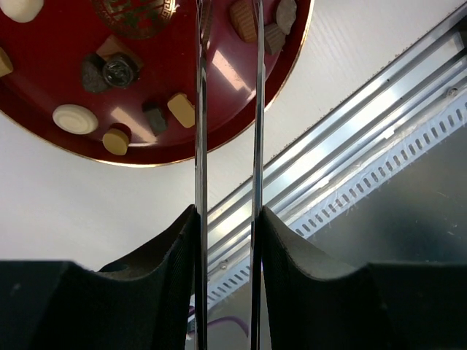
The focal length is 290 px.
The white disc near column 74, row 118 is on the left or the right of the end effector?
Left.
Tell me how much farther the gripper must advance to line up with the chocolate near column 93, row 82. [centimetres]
14.3 centimetres.
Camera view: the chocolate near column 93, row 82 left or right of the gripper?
Left.
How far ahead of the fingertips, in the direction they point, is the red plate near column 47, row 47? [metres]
0.164 metres.
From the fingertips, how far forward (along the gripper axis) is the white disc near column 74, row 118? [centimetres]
13.1 centimetres.
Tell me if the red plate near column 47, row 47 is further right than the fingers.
No.
